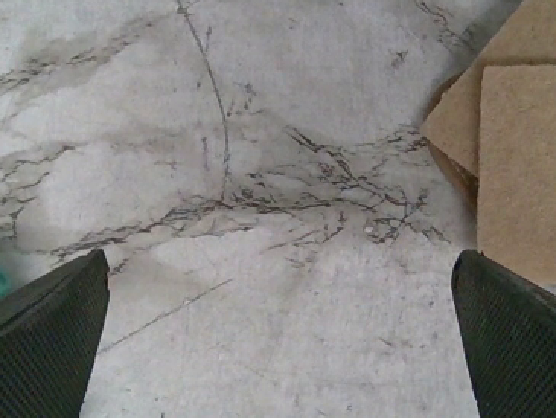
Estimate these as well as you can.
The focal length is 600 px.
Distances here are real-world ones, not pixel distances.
Please compute the straight-line distance between the spot at (163, 324) and the spot at (425, 78). No need to be exact.
182 millimetres

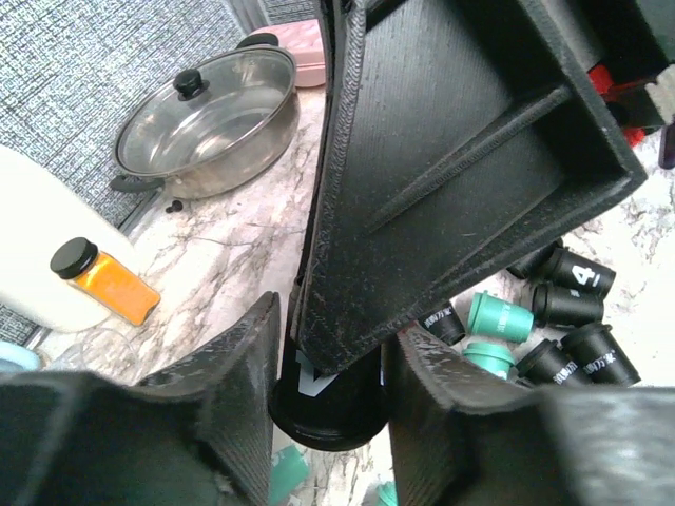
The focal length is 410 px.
Please compute the straight-line distance between the spot at (252, 215) and the spot at (66, 38). No need to be exact.
344 millimetres

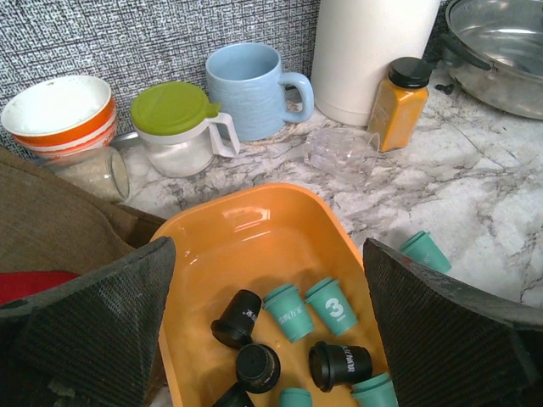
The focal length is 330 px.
Please compute the straight-line distance between the spot at (89, 147) and the spot at (489, 165). No need to be exact.
477 millimetres

